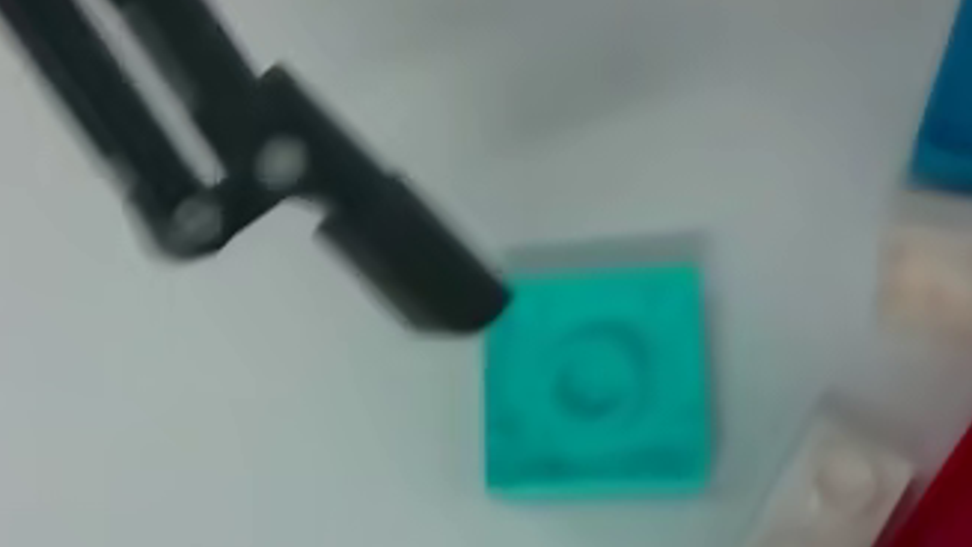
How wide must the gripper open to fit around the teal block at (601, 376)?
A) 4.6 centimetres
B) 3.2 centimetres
B
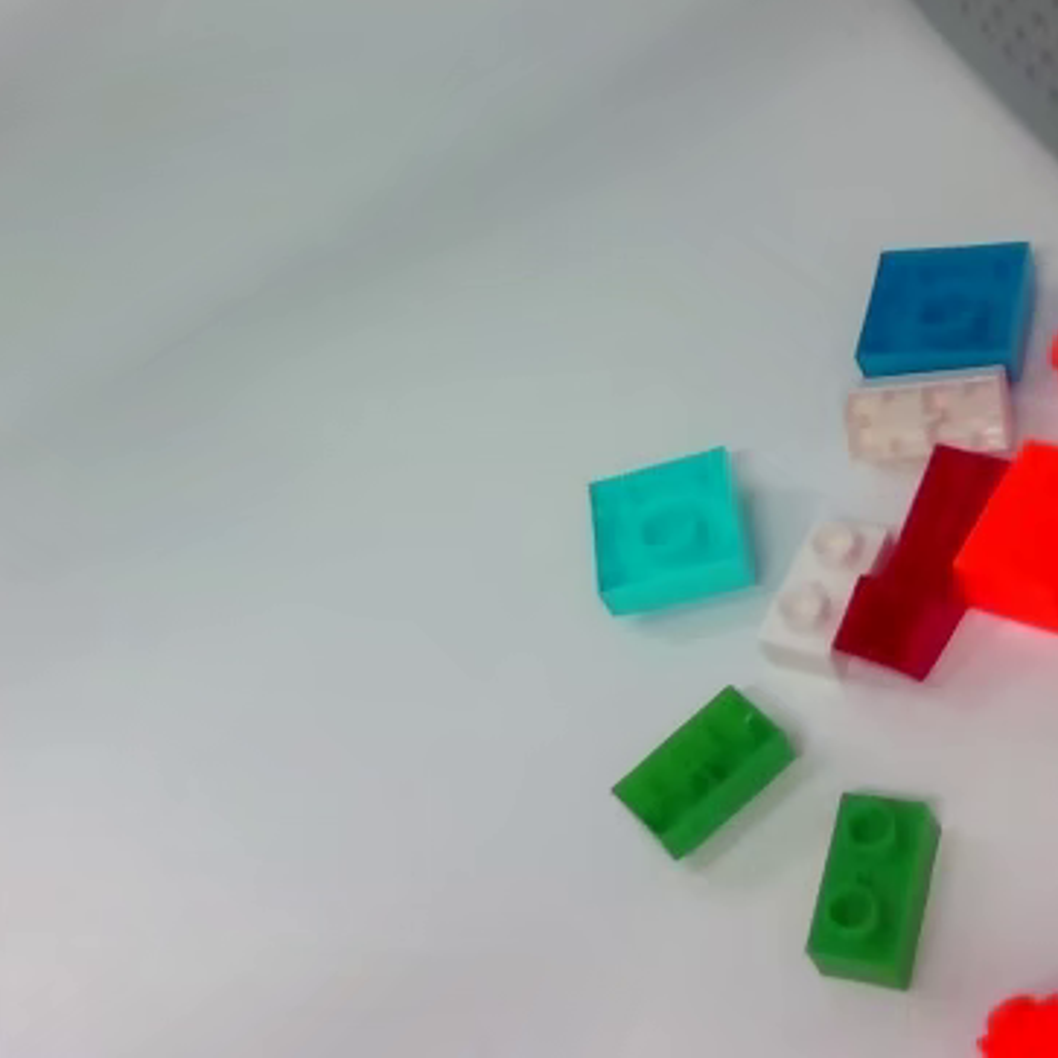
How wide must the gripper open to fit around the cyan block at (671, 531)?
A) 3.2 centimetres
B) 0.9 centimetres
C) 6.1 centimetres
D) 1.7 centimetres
A
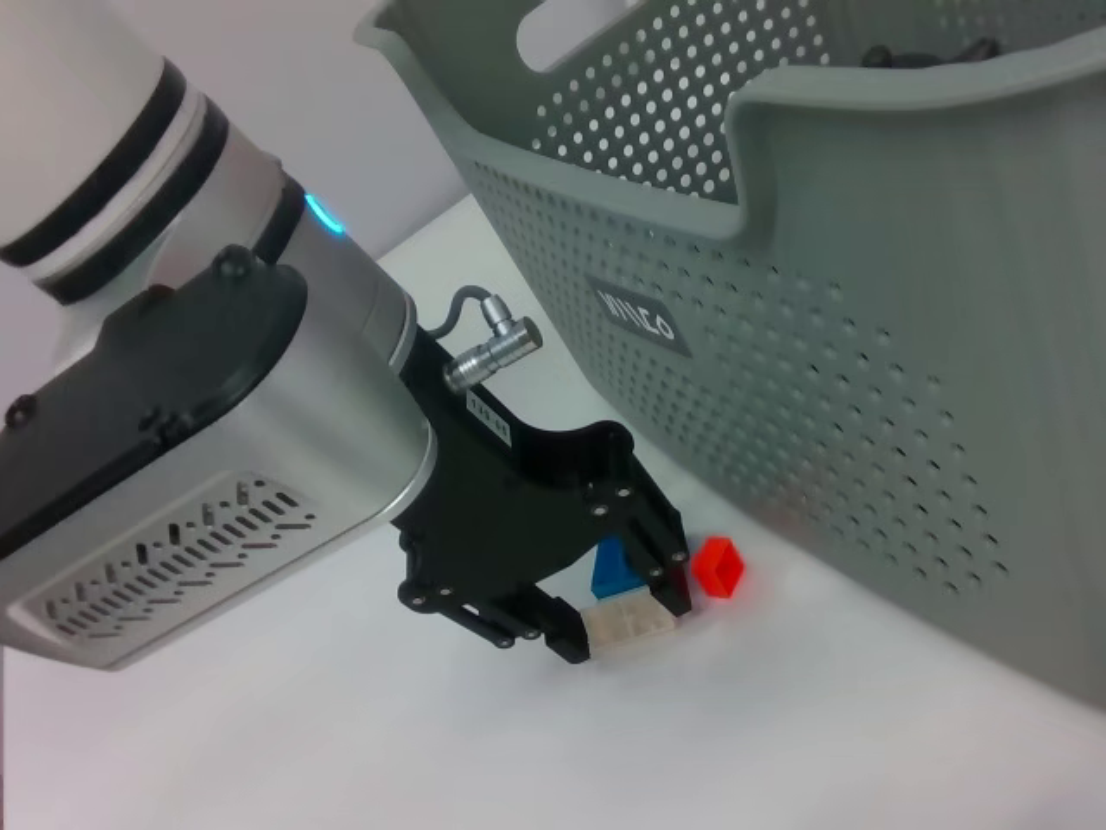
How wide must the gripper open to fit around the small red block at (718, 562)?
1.9 centimetres
